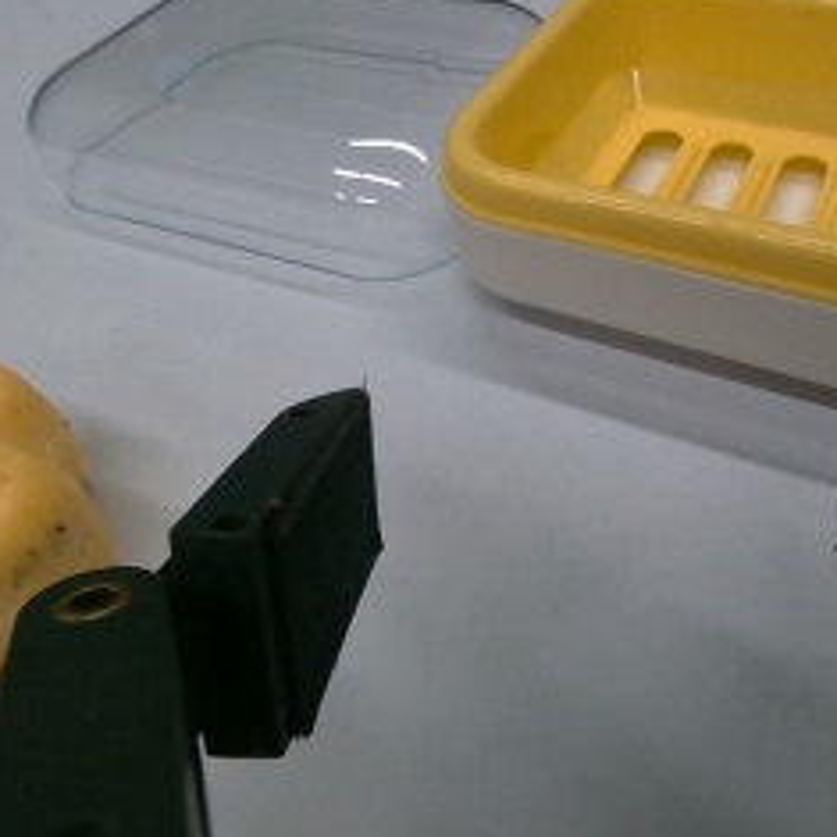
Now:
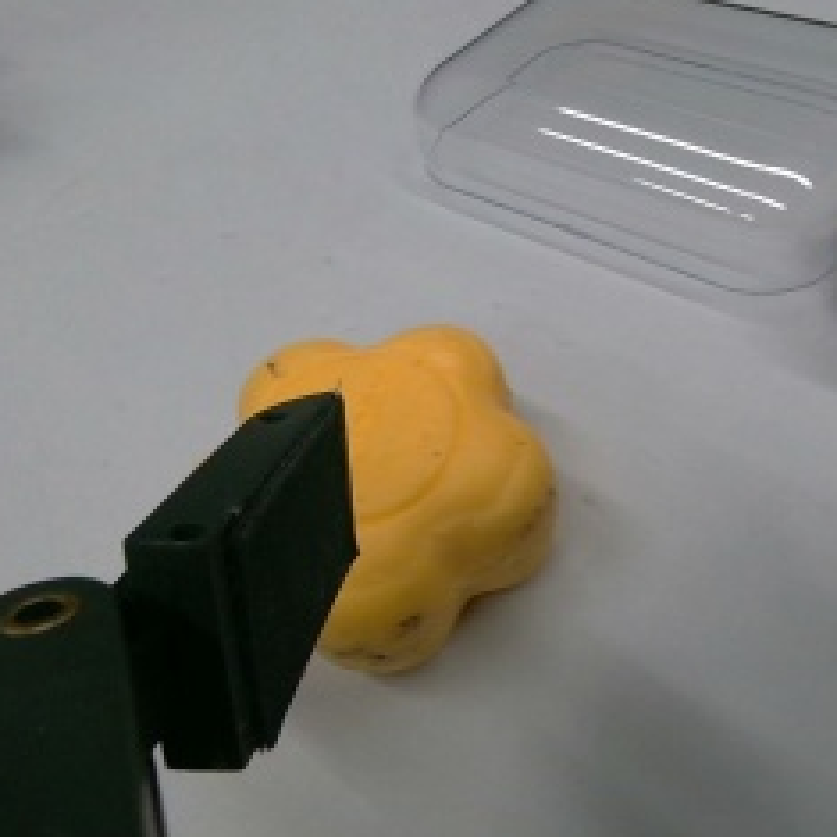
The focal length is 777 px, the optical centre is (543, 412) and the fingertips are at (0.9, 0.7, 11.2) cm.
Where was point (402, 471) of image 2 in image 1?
out of view
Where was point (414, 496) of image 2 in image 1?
out of view
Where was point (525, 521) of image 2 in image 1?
[13, 567]
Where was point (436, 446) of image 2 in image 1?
out of view
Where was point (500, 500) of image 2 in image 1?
out of view
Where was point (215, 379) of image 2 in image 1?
out of view
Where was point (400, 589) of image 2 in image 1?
out of view
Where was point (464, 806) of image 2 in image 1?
out of view
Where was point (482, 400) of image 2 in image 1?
out of view
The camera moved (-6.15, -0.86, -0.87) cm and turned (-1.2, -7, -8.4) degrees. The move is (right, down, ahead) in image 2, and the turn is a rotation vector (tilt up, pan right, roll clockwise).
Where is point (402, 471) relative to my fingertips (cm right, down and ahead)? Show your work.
In image 1: out of view, so can't triangulate
Depth by eye ≈ 12.6 cm
Right of the camera = (x - centre x) × depth / focal length = (402 - 543) × 12.6 / 777 = -2.3 cm
Down from the camera = (y - centre y) × depth / focal length = (471 - 412) × 12.6 / 777 = 1.0 cm
Offset = (right, down, depth) - fingertips = (-2.3, 1.0, 12.6) - (0.9, 0.7, 11.2) = (-3.2, 0.3, 1.4) cm
Between the fingers? maybe
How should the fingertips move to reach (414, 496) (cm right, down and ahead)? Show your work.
In image 1: out of view, so can't triangulate
Depth by eye ≈ 12.4 cm
Right of the camera = (x - centre x) × depth / focal length = (414 - 543) × 12.4 / 777 = -2.1 cm
Down from the camera = (y - centre y) × depth / focal length = (496 - 412) × 12.4 / 777 = 1.3 cm
Offset = (right, down, depth) - fingertips = (-2.1, 1.3, 12.4) - (0.9, 0.7, 11.2) = (-3.0, 0.6, 1.2) cm
Between the fingers? maybe
